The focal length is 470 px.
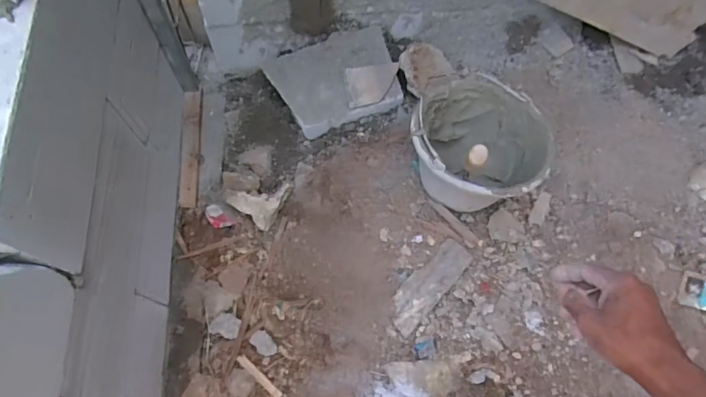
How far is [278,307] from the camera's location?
40.07 inches

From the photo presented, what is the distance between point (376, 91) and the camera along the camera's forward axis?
1059mm

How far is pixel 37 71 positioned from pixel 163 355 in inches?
24.53

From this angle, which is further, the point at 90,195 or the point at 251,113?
the point at 251,113

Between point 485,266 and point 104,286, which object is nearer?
point 104,286

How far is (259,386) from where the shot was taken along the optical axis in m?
0.989

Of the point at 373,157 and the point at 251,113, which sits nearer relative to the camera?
the point at 373,157

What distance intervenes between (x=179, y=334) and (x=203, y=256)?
0.176 m

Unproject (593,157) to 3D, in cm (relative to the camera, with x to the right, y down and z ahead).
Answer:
(50.1, -8.5, 97.1)

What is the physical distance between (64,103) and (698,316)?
43.13 inches

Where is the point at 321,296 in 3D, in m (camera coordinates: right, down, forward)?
(-0.067, 0.210, 0.995)

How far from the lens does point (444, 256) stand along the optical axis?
0.884 meters

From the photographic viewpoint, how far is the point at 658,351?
39.0 cm

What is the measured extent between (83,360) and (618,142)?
1.064 m

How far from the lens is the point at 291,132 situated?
116.9cm

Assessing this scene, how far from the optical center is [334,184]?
103.9 centimetres

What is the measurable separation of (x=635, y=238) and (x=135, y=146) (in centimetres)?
95.0

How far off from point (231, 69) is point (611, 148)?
0.934 metres

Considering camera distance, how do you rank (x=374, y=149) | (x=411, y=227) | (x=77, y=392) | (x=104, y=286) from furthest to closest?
1. (x=374, y=149)
2. (x=411, y=227)
3. (x=104, y=286)
4. (x=77, y=392)

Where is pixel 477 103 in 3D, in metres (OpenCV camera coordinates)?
(0.243, -0.185, 0.909)

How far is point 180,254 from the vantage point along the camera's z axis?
106.0cm

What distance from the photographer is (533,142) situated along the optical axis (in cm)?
86.5

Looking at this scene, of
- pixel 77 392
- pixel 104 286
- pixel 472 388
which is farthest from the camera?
pixel 472 388
